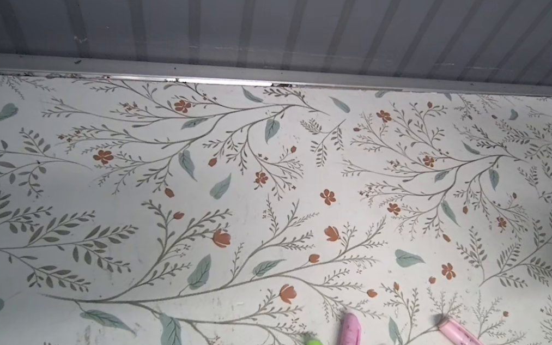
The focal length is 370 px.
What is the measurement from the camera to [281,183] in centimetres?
37.4

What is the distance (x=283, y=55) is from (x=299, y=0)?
2.72 inches

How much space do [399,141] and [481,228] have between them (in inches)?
5.25

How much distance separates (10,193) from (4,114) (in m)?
0.079

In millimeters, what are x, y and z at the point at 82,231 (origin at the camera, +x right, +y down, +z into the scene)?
(-156, 47, 309)

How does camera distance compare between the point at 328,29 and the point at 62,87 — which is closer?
the point at 62,87

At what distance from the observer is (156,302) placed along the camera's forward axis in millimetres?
287

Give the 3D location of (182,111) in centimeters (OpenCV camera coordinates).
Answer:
(-9.4, -5.6, 39.8)

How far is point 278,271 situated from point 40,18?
32.8 centimetres

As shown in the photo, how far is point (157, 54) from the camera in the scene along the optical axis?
451mm

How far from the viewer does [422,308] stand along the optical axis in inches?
12.84

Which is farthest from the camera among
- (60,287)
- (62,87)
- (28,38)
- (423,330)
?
(28,38)

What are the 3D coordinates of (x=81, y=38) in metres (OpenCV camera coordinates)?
(-0.200, -0.127, 0.422)

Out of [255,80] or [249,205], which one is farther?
[255,80]

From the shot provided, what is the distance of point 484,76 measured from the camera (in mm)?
577

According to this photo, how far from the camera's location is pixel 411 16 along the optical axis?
0.468 m

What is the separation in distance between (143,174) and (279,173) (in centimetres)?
12.9

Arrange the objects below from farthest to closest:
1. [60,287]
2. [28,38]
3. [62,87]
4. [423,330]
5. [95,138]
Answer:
[28,38] → [62,87] → [95,138] → [423,330] → [60,287]

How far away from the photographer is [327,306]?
0.310 m

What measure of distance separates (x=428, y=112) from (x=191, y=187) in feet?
1.052

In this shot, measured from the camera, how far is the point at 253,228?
34.0 centimetres

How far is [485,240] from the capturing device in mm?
384

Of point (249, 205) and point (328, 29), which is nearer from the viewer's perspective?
point (249, 205)
